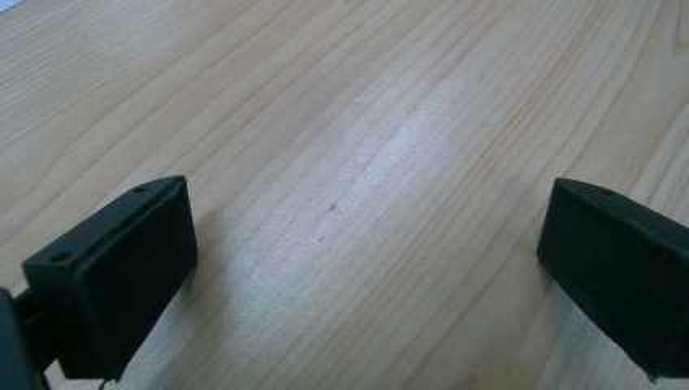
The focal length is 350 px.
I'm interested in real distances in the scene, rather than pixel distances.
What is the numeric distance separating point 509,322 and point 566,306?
0.055 ft

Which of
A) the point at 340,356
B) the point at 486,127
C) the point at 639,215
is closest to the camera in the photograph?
the point at 639,215

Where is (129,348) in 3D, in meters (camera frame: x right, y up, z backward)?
(-0.039, -0.028, -0.064)

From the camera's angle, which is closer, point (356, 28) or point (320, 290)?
point (320, 290)

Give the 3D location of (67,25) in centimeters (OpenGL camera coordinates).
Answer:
(-10.2, 6.3, -12.9)

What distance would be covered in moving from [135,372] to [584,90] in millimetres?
162

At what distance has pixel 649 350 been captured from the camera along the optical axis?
62 mm

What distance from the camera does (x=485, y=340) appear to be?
0.299 ft

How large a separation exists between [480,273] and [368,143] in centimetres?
5.1

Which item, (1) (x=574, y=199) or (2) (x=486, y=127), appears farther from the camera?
(2) (x=486, y=127)

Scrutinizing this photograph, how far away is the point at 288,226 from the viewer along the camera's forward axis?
10.2cm

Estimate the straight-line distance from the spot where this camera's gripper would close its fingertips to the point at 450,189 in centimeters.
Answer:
2.3

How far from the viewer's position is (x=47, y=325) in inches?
2.14

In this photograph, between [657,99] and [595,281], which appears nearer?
[595,281]

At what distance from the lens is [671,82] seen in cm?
12.5

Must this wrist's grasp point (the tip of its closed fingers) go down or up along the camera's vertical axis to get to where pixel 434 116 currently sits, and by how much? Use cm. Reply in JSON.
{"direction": "up", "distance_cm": 2.8}

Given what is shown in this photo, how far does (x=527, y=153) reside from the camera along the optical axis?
112mm

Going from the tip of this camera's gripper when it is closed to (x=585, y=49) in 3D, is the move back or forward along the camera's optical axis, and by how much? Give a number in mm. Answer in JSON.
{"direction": "forward", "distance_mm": 19}

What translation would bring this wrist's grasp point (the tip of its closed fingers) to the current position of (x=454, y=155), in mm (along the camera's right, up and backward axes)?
(25, 15, 0)

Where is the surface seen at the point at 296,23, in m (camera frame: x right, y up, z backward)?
(-0.018, 0.064, -0.131)

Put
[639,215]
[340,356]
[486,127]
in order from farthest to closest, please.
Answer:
[486,127] > [340,356] > [639,215]

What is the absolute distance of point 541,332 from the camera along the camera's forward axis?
0.302 ft

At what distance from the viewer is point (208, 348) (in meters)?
0.089

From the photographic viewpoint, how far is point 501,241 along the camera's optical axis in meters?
0.101

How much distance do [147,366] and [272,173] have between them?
6.0 cm

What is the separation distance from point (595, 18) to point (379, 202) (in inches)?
4.61

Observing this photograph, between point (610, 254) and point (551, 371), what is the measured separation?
0.039 metres
